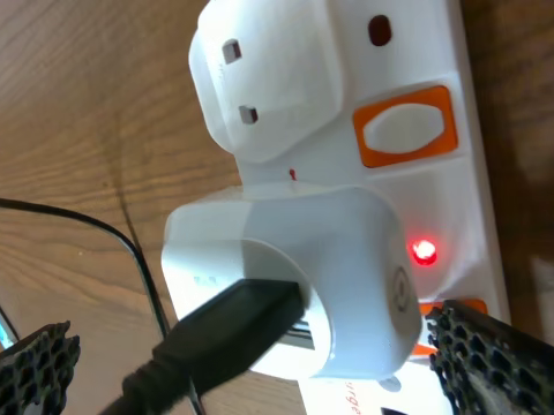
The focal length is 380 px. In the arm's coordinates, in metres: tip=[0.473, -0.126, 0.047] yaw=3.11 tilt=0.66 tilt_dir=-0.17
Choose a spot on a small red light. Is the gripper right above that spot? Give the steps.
Small red light: at (424, 248)
Spot straight below the gripper: (340, 255)
Error right in the image ≈ 0.032 m
Error up in the image ≈ 0.023 m
Image right, in the arm's axes = (cos(yaw), sin(yaw)) = (cos(3.11), sin(3.11)) = (-1.000, 0.032)
Image up, in the arm's axes = (-sin(yaw), cos(yaw)) = (-0.032, -1.000)
Move = error right * image right + error up * image up = 0.032 * (-1.000, 0.032) + 0.023 * (-0.032, -1.000) = (-0.033, -0.022) m
Target = tip + move = (0.473, -0.126) + (-0.033, -0.022) = (0.440, -0.148) m
Distance to move = sqrt((-0.033)^2 + (-0.022)^2) = 0.040 m
Lined up (within 0.02 m)? 0.040 >= 0.02, so no
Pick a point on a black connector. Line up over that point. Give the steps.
Black connector: at (222, 338)
Spot straight below the gripper: (340, 255)
Error right in the image ≈ 0.013 m (as if seen from straight overhead; perspective puts the point's pixel left of the landing spot)
Error up in the image ≈ 0.022 m (as if seen from straight overhead; perspective puts the point's pixel below the landing spot)
Image right, in the arm's axes = (cos(yaw), sin(yaw)) = (cos(3.11), sin(3.11)) = (-1.000, 0.032)
Image up, in the arm's axes = (-sin(yaw), cos(yaw)) = (-0.032, -1.000)
Move = error right * image right + error up * image up = 0.013 * (-1.000, 0.032) + 0.022 * (-0.032, -1.000) = (-0.014, -0.022) m
Target = tip + move = (0.473, -0.126) + (-0.014, -0.022) = (0.459, -0.148) m
Distance to move = sqrt((-0.014)^2 + (-0.022)^2) = 0.026 m
Lined up already (within 0.02 m)? 0.026 >= 0.02, so no
